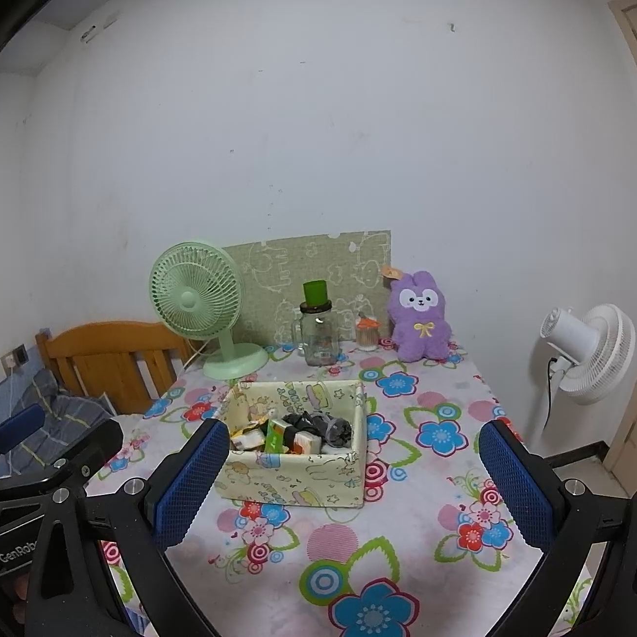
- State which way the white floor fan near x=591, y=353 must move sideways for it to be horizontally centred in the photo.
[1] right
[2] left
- 2
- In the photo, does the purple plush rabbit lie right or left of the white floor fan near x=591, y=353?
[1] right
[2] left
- 2
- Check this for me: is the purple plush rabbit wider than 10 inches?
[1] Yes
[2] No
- 2
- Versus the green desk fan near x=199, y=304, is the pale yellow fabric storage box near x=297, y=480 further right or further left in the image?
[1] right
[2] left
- 1
